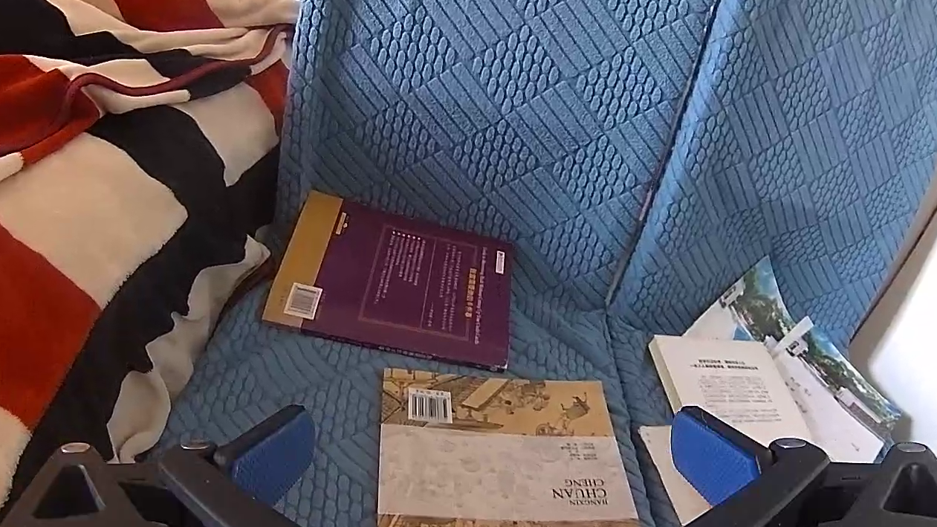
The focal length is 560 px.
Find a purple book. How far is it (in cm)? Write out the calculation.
Position in the image: (372, 278)
Opposite edges: (284, 254), (509, 314)
Apparent span = √((509 − 284)² + (314 − 254)²) = 233 px
Actual span ≈ 21.3 cm
Depth = focal length × actual span ÷ apparent span = 560 × 21.3 ÷ 233 = 51.2 cm
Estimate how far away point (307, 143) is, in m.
0.490
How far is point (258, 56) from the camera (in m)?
0.478
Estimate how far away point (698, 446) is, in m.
0.116
